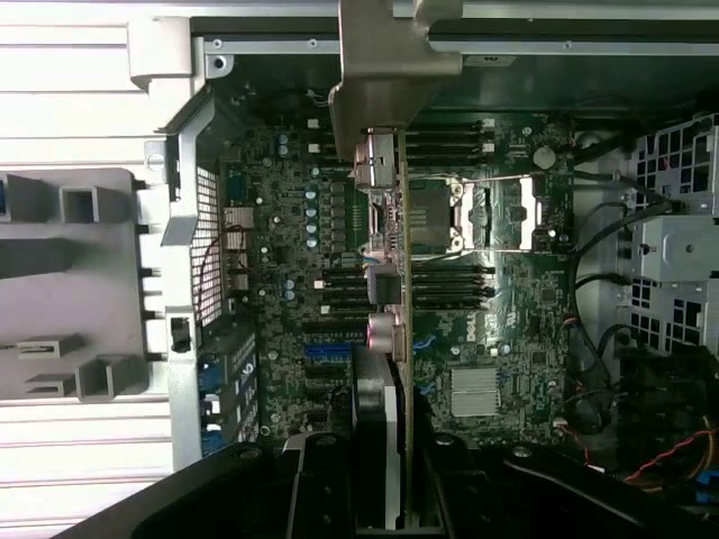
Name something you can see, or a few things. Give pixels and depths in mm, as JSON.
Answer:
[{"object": "gpu", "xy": [382, 382], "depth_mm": 125}, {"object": "silver end bracket", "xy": [393, 67], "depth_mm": 98}]

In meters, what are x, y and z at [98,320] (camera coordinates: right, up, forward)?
(-0.238, -0.042, 0.401)

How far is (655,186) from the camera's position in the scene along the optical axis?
378 mm

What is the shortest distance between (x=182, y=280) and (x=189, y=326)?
2.6cm

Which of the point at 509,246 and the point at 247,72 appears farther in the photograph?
the point at 509,246

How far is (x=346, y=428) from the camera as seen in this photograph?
0.124 metres

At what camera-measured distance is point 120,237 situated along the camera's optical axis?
15.59 inches

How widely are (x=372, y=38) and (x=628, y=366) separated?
1.173 feet

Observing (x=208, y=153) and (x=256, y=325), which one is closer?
(x=208, y=153)

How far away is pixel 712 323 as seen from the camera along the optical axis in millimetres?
328

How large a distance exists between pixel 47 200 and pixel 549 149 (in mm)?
444

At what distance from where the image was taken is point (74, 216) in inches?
14.20

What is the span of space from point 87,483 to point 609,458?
0.484 metres

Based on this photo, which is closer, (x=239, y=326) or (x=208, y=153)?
(x=208, y=153)

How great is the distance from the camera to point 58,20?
1.255 ft

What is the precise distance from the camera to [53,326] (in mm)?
400

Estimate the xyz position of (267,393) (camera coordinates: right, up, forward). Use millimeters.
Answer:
(-82, -108, 400)

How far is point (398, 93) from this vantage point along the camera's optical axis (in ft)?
0.348
